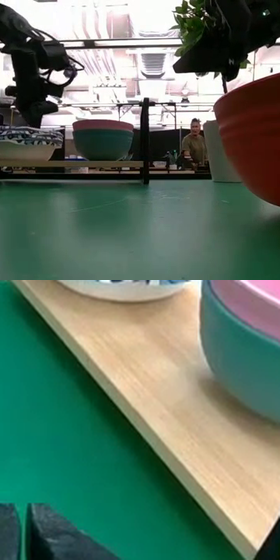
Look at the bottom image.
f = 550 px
(1) Could you estimate how far the point at (237, 523) is from the camera? Round it. Answer in a sentence.
Solution: The point at (237, 523) is at a depth of 30 centimetres.
(2) What distance is the point at (126, 460) from the camera at? Round it. Answer in a sentence.
Solution: In camera coordinates, the point at (126, 460) has a depth of 39 centimetres.
(3) Tell me the distance between the camera and the point at (42, 465). Round it. Answer in a sentence.
Solution: The depth at the point at (42, 465) is 37 centimetres.
(4) Find the depth of the point at (158, 349). Round it. Answer in a sentence.
Solution: The range from the camera to the point at (158, 349) is 42 centimetres.
(5) What's the distance from my viewpoint to the point at (222, 429)? Round it. Answer in a sentence.
Solution: The distance from the camera to the point at (222, 429) is 36 centimetres.
(6) Tell me the distance from the viewpoint to the point at (213, 354). Round it. Answer in a sentence.
Solution: The camera is separated from the point at (213, 354) by 35 centimetres.
(7) i need the depth for the point at (130, 463)
Round it. Answer in a sentence.
Solution: From the lens, the point at (130, 463) is about 39 centimetres away.
(8) How far is it from the point at (42, 465) over to the point at (213, 354)? Round it. Answer in a sentence.
Solution: The vector from the point at (42, 465) to the point at (213, 354) has a length of 13 centimetres.
